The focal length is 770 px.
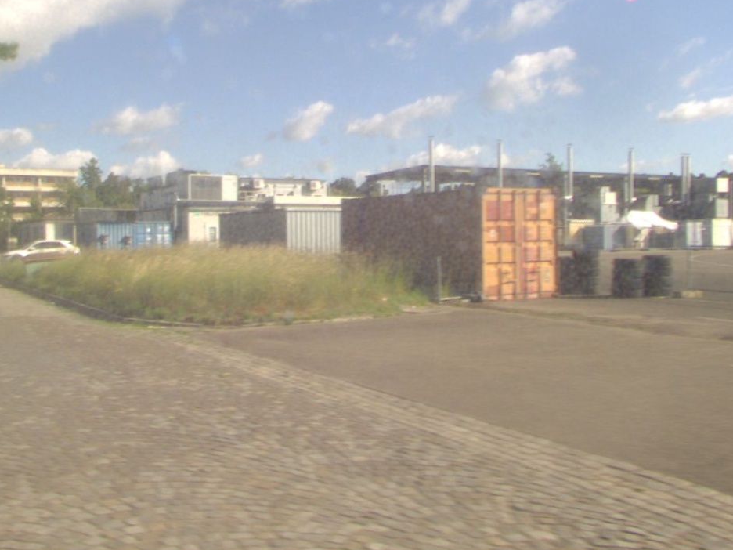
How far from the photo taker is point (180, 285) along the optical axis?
1579 cm

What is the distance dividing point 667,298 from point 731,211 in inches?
2831

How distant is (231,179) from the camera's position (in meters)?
50.0

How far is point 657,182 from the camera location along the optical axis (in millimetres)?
83196

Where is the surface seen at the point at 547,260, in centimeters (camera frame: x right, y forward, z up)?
(432, 1943, 36)

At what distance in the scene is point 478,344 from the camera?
11604 millimetres

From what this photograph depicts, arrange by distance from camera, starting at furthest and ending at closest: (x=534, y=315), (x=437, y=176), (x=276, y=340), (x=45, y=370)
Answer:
(x=437, y=176)
(x=534, y=315)
(x=276, y=340)
(x=45, y=370)

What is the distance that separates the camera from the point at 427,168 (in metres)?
63.1

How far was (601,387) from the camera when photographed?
27.7 ft

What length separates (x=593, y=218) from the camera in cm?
7484

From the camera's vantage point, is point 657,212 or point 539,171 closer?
point 539,171

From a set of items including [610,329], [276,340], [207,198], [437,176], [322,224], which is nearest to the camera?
[276,340]

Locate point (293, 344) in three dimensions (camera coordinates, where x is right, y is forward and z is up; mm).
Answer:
(-1139, 11792, -1023)

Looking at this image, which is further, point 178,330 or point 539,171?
point 539,171

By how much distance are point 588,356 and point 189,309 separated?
309 inches

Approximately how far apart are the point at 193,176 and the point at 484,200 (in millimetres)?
33557

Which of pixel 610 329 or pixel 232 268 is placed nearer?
pixel 610 329

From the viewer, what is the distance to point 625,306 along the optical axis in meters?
17.6

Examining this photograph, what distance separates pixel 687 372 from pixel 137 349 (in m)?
7.21

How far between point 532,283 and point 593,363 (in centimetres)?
925

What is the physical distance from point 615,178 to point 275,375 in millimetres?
70991

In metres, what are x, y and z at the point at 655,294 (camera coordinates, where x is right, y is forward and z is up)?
(6.79, 19.49, -0.43)

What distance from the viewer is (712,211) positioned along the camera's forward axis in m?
78.7
